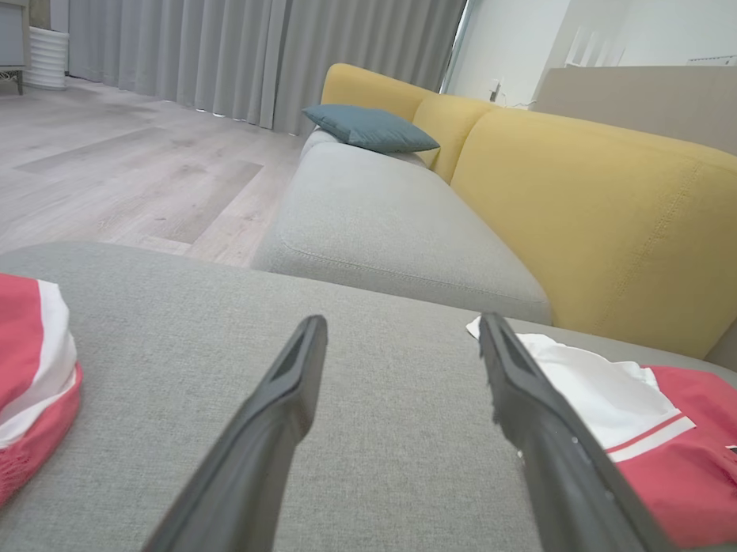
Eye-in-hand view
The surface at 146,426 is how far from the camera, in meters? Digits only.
0.24
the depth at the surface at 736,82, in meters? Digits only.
0.79
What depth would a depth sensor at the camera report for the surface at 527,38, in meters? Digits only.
1.93
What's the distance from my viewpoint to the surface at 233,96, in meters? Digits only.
3.45
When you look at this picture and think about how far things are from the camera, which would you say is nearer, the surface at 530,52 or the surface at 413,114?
surface at 530,52
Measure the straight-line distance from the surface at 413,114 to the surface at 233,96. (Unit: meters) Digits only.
1.69
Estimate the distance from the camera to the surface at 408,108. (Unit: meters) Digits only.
2.70
